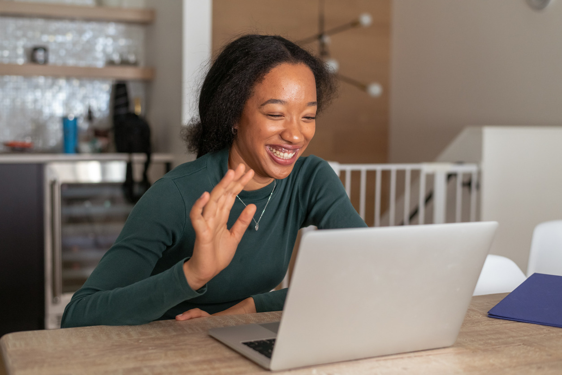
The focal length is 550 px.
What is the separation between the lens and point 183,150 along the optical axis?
9.74 ft

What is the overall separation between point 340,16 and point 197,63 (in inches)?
81.8

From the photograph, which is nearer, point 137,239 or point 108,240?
point 137,239

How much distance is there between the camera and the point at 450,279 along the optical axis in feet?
2.55

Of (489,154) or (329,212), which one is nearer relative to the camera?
(329,212)

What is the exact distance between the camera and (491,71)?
3.66 metres

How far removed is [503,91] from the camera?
11.7ft

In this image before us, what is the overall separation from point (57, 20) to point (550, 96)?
3.06 meters

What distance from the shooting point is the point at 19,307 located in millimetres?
2994

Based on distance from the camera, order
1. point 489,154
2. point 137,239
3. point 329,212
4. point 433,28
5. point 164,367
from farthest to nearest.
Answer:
point 433,28
point 489,154
point 329,212
point 137,239
point 164,367

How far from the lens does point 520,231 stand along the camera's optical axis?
114 inches

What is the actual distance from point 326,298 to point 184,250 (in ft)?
1.88

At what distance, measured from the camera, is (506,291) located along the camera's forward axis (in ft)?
4.65

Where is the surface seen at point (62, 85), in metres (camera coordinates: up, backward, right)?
(0.66, -3.56, -1.41)

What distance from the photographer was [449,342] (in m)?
0.84

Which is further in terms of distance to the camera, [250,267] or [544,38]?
[544,38]

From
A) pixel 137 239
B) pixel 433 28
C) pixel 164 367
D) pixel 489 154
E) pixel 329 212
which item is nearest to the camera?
pixel 164 367

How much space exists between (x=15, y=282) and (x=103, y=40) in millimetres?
1637

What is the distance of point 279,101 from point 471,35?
3096mm

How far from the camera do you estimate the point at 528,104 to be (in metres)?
3.36

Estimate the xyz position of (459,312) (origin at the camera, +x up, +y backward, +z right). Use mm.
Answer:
(-186, -819, 265)

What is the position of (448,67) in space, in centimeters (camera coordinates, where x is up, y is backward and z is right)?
(90, -409, 125)

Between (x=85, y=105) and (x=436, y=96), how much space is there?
8.41ft
